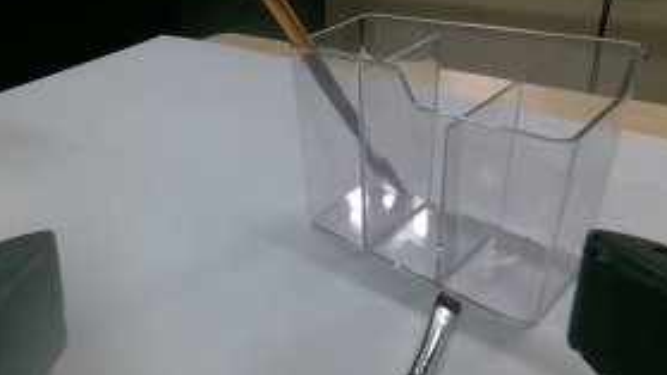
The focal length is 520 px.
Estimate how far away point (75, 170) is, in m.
0.382
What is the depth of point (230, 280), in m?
0.258
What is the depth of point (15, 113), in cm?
50.5
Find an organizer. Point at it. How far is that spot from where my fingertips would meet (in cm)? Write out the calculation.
Where the fingertips would meet: pixel (308, 244), depth ≈ 11.2 cm
Organizer: pixel (493, 211), depth ≈ 19.3 cm
Ahead = object depth - fingertip depth = 19.3 - 11.2 = 8.1 cm
Right of the fingertips ≈ 7.5 cm
Down from the fingertips ≈ -0.8 cm
Distance = √(ahead² + right² + down²) = √(8.1² + 7.5² + (-0.8)²) = 11.1 cm
